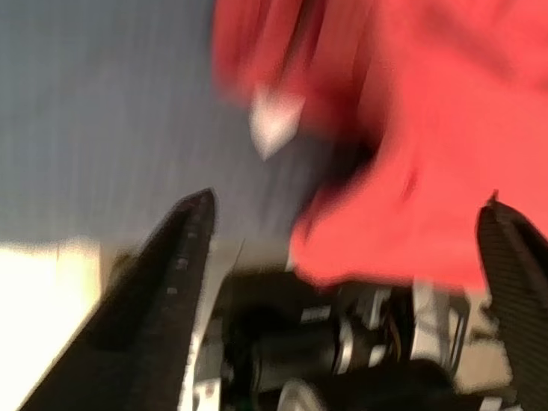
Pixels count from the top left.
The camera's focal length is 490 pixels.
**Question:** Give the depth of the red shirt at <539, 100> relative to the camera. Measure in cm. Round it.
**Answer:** 21

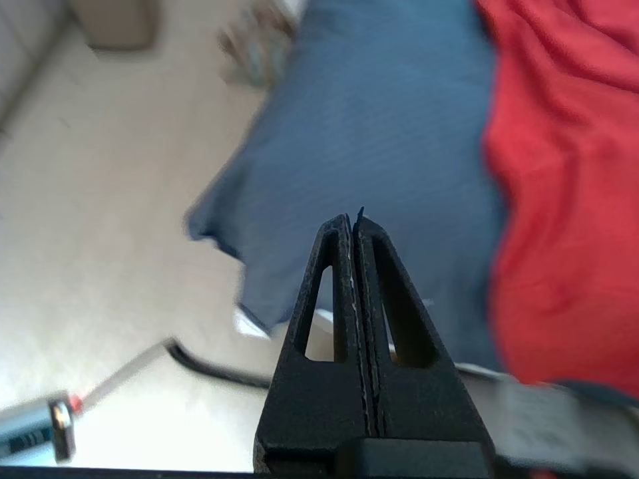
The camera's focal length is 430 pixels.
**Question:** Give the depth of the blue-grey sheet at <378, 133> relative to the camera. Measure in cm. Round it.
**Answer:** 34

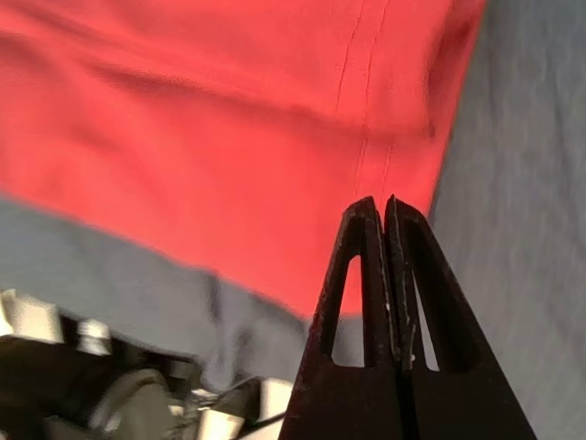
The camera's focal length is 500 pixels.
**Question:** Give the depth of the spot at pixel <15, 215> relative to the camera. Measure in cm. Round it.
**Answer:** 23

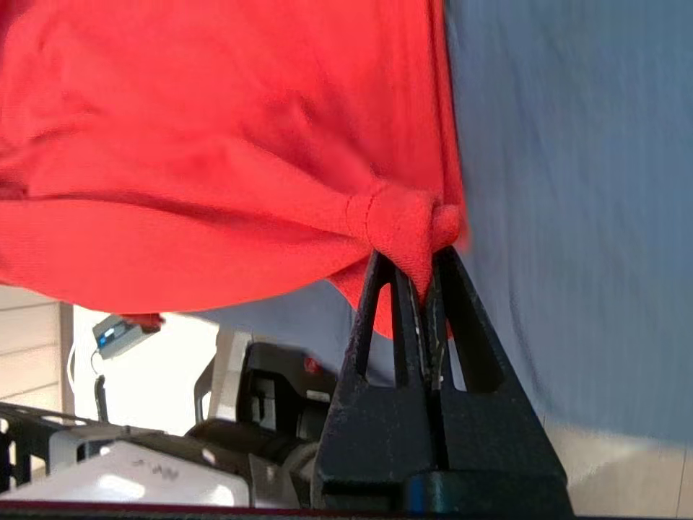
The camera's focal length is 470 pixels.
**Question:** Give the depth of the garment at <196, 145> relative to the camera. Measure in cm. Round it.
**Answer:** 27

